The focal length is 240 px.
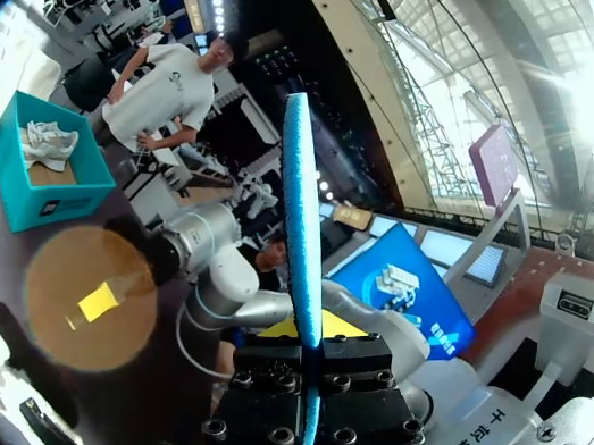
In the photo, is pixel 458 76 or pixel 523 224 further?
pixel 458 76

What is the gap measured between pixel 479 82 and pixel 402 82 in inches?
74.86

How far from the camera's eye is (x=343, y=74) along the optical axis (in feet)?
14.925

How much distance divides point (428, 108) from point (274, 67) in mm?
3608

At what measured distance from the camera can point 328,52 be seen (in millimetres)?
4312

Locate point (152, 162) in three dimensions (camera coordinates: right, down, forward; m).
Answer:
(-1.356, -0.543, 1.906)

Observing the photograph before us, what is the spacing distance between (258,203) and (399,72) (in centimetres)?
416.7

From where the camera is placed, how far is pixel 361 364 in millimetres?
70

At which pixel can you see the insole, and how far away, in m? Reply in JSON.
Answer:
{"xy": [299, 215], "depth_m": 0.066}

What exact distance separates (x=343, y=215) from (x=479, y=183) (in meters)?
4.213

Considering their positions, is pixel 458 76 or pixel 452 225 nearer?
pixel 458 76

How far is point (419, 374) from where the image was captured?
44.5cm

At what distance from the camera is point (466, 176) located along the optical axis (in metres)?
3.901

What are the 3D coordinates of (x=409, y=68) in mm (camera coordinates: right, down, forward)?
(2295, -3254, 3887)

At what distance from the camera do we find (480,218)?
3.552 metres

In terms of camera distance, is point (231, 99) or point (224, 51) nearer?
point (224, 51)

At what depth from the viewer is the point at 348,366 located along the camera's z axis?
70 mm

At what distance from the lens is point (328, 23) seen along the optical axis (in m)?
3.657
